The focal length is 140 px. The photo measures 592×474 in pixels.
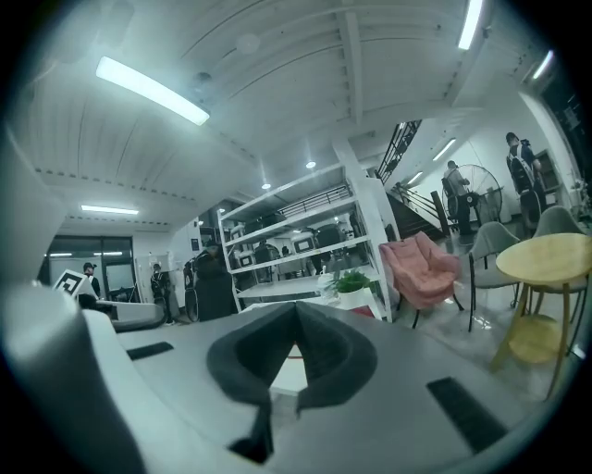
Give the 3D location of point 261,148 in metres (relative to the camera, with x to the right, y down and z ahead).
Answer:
(-0.582, -1.470, 2.121)

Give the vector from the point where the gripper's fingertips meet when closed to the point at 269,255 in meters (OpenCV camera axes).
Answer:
(-0.343, 0.220, 1.749)

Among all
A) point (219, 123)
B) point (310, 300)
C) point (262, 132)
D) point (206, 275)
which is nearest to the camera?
point (310, 300)

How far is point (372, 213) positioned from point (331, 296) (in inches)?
56.75

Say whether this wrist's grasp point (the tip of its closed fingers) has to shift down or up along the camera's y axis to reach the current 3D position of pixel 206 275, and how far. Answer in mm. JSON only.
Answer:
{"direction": "down", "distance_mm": 326}

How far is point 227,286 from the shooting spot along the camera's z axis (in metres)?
1.061

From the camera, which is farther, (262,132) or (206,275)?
(262,132)

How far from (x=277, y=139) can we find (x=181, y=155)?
5.079 feet

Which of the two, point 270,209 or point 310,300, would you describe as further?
point 270,209

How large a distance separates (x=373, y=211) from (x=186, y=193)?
139.55 inches

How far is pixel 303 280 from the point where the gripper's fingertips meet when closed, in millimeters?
1900

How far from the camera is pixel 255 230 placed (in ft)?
6.286

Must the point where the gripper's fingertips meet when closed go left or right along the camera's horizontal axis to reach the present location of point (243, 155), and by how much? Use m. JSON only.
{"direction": "left", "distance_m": 0.838}

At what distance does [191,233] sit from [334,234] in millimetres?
5061

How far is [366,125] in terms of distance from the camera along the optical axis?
1727 millimetres

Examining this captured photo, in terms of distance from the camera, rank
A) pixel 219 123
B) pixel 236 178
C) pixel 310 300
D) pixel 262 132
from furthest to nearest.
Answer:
pixel 236 178 > pixel 262 132 > pixel 219 123 > pixel 310 300

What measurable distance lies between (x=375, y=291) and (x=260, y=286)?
69.16 inches

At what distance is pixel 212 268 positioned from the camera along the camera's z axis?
44.69 inches

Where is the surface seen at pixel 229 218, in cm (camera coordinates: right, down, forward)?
(-101.8, -26.1, 203.8)

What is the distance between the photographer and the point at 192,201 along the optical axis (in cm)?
294.0

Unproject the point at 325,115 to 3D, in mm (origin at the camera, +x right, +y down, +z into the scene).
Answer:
(445, -1797, 1695)

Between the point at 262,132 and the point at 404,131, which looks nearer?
the point at 262,132

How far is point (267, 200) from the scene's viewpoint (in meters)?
1.860

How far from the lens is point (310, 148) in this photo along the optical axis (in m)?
2.158

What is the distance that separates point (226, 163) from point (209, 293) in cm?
214.3

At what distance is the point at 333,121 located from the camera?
1.840 meters

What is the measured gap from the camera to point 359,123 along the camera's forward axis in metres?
1.704
